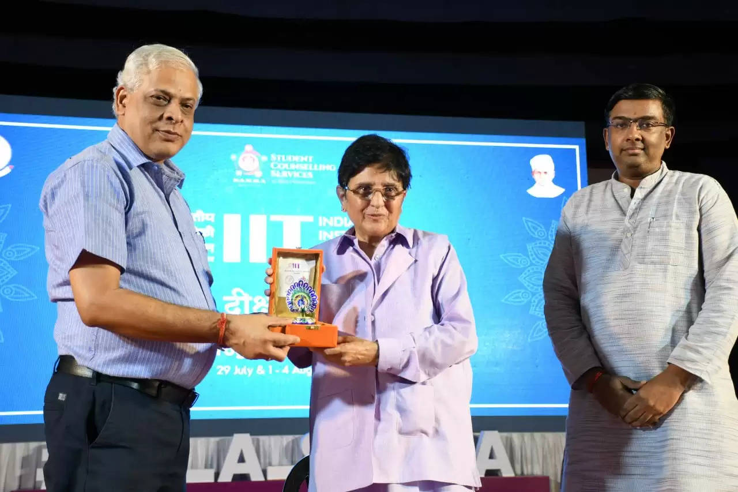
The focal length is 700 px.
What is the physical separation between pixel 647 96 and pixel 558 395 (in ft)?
7.10

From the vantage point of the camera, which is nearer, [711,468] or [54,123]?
[711,468]

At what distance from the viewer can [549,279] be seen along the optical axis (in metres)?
2.38

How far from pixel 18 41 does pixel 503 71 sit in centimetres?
289

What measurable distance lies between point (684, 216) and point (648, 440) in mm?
696

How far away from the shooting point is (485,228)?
159 inches

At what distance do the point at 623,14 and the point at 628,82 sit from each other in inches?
16.6

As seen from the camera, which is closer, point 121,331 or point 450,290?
point 121,331

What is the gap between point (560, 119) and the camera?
4.56m

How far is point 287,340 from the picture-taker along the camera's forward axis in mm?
1699

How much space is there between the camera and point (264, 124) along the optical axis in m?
3.92

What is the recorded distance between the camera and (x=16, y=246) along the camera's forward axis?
11.9 ft

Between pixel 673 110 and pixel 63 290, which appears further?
pixel 673 110

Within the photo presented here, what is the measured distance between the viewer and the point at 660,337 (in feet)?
6.90

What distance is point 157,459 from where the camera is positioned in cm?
162

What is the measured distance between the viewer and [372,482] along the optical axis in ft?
5.97

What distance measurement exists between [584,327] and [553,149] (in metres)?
2.09

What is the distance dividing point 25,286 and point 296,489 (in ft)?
6.77

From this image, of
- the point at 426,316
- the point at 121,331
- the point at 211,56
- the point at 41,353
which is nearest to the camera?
the point at 121,331

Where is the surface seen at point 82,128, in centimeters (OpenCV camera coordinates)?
(-153, -63, 375)

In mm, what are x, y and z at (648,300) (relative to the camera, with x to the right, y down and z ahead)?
(850, 165, 2133)

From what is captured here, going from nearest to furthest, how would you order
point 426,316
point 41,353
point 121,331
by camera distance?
point 121,331 → point 426,316 → point 41,353

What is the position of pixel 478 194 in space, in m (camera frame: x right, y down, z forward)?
(0.63, -0.30, 4.05)
